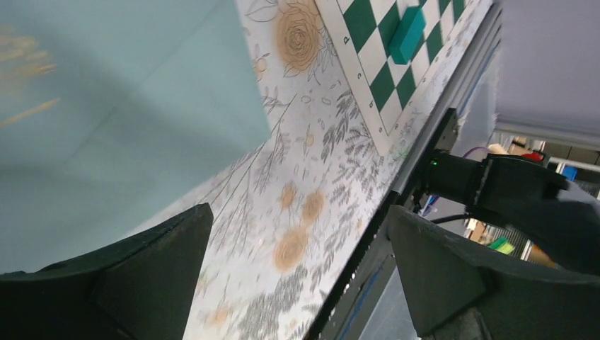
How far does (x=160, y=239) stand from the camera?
0.318 feet

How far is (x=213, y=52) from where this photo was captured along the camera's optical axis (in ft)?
0.55

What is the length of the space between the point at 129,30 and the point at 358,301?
15.63 inches

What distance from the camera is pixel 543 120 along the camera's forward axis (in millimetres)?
643

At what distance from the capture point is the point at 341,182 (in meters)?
0.30

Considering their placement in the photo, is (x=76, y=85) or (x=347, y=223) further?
(x=347, y=223)

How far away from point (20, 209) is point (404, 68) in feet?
1.08

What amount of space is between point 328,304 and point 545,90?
0.59 m

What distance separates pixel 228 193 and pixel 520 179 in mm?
335

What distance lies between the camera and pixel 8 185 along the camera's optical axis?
0.12 m

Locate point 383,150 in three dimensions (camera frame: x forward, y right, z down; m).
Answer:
(0.343, 0.092, -0.026)

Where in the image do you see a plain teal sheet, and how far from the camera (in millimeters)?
(106, 106), 138 millimeters

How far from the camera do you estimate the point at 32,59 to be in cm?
11.6

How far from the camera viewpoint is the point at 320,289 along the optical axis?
0.33 metres

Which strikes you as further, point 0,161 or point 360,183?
point 360,183

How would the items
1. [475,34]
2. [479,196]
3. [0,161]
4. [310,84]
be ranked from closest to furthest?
[0,161] → [310,84] → [479,196] → [475,34]

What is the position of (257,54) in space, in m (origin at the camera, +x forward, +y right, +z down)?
(0.189, -0.028, -0.074)

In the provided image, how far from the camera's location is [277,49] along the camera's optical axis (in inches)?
7.84
